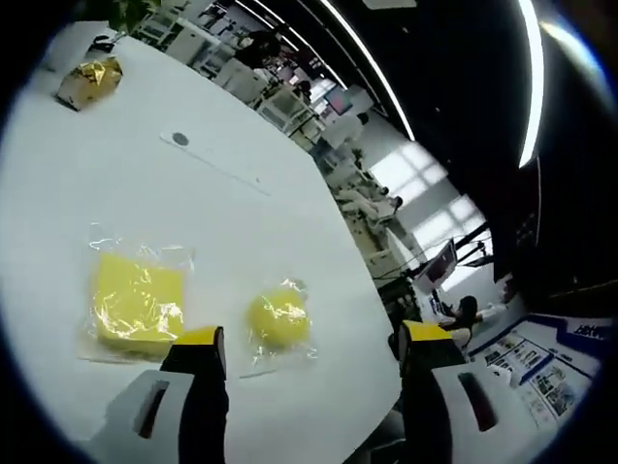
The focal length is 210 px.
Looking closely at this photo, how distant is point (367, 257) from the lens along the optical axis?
334.1 centimetres

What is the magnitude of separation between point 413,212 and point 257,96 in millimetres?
4189

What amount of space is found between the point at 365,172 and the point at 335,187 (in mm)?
1112

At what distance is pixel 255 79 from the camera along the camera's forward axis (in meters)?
2.15

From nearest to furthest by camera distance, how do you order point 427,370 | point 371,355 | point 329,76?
point 427,370 → point 371,355 → point 329,76

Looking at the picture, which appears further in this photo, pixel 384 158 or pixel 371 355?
pixel 384 158

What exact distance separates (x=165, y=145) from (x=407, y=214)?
5103 mm

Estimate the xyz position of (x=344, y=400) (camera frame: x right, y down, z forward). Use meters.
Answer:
(0.060, 0.288, 0.260)

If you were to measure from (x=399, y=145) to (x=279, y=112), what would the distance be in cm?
414.6

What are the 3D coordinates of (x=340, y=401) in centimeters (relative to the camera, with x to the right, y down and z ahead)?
(5.0, 28.1, 25.3)

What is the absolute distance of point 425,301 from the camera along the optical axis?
2.570 ft

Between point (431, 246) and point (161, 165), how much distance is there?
4.97m

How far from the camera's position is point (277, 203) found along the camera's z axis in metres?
0.50

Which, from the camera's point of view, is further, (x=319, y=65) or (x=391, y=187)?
(x=391, y=187)

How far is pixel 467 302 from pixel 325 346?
1.70 m

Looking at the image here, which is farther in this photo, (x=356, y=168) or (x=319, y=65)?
(x=356, y=168)

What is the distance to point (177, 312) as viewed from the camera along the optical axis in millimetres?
141

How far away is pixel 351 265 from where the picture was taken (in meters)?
0.64

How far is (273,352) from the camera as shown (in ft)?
0.78

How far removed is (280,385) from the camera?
0.685 feet

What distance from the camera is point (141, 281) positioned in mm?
127

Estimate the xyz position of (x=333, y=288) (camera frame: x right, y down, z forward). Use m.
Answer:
(0.056, 0.132, 0.463)

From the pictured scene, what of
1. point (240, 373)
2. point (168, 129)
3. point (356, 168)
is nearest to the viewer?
point (240, 373)
